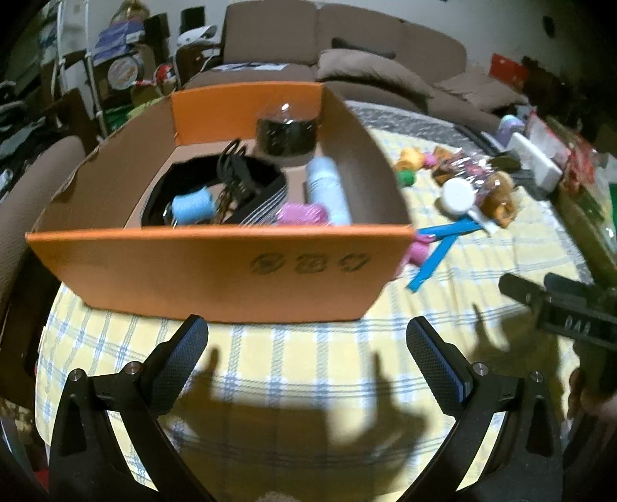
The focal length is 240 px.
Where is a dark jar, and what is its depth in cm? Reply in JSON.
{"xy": [287, 133], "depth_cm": 25.2}
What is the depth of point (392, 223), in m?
0.13
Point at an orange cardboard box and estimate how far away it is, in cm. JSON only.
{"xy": [216, 267], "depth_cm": 10.0}
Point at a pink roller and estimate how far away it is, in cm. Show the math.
Position in the image: (303, 213)
Edge pixels: (276, 214), (327, 214)
Size in pixels = 327 - 276 = 51 px
Real size ≈ 3.3 cm
Distance from the camera = focal length · real size / size in pixels = 240 · 3.3 / 51 = 15.5 cm
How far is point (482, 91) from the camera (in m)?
0.94
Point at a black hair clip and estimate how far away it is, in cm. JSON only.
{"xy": [235, 170], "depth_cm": 20.2}
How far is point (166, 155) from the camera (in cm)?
28.5
